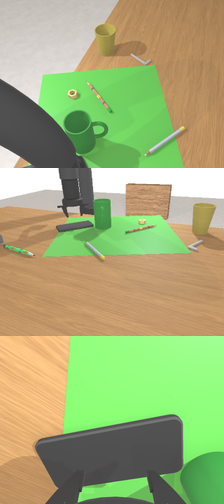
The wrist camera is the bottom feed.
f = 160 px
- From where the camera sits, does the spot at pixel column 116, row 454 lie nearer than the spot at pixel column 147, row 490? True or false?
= true
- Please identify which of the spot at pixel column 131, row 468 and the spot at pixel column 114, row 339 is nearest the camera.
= spot at pixel column 114, row 339
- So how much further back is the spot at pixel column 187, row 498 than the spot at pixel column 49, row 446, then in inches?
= 1.9
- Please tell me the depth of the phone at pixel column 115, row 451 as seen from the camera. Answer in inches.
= 6.1
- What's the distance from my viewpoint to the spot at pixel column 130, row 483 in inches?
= 7.4
